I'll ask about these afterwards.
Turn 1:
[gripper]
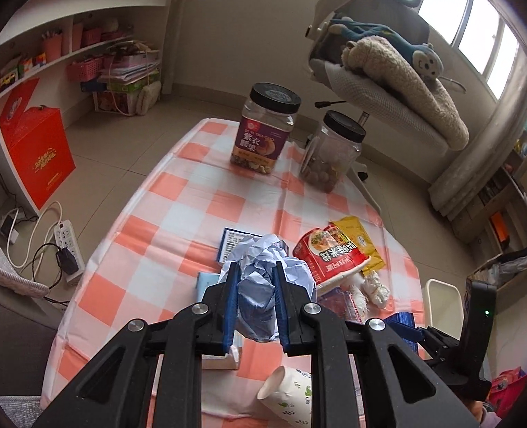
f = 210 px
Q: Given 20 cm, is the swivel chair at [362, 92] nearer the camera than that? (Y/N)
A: N.
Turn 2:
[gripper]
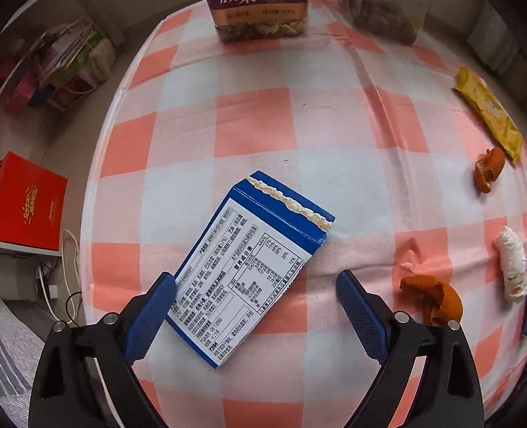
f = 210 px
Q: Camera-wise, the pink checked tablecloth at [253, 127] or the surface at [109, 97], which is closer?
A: The pink checked tablecloth at [253, 127].
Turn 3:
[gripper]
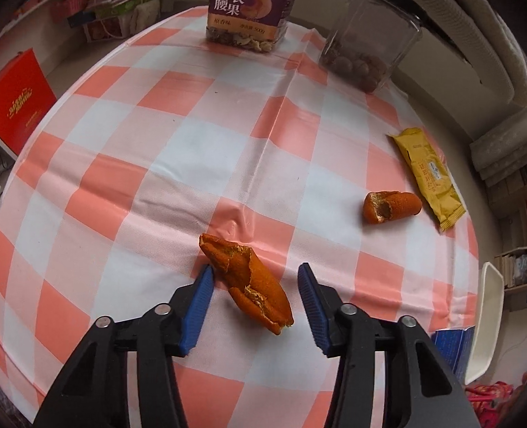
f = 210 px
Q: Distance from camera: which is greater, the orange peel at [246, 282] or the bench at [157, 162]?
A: The bench.
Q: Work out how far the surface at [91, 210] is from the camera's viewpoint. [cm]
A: Approx. 11.2 cm.
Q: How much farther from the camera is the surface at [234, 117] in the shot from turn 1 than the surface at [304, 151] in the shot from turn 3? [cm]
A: 92.5 cm.
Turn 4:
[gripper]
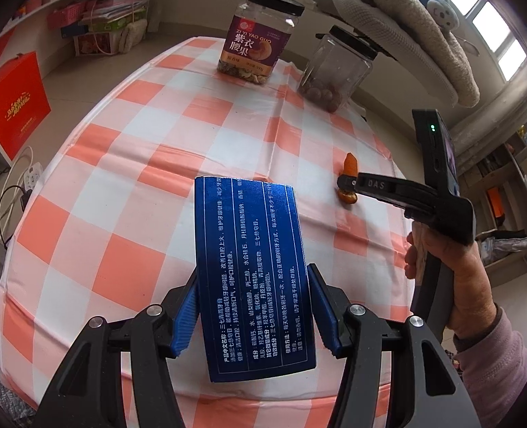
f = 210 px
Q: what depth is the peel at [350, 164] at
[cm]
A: Approx. 27.6 cm.
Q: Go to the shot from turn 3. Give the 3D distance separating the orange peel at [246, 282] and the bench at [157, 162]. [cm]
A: Approx. 10.2 cm.
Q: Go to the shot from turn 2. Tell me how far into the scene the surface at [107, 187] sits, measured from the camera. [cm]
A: Approx. 14.1 cm.
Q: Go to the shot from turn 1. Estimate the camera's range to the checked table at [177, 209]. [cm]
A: Approx. 32.4 cm.
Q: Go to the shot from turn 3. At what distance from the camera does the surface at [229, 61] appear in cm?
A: Approx. 18.5 cm.
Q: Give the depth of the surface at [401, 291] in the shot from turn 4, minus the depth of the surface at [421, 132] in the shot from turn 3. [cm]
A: 4.1 cm.
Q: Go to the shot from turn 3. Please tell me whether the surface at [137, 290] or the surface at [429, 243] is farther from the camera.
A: The surface at [429, 243].
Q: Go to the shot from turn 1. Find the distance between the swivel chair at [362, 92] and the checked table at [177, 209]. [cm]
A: Approx. 45.4 cm.
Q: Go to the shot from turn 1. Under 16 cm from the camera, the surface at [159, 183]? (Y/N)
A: N.
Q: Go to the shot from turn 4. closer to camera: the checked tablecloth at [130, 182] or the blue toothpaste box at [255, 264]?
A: The blue toothpaste box.
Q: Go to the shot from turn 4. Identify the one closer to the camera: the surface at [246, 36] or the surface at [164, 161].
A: The surface at [164, 161].
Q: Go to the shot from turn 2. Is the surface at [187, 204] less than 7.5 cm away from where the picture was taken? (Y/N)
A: N.
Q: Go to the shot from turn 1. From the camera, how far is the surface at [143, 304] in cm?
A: Approx. 21.9 cm.
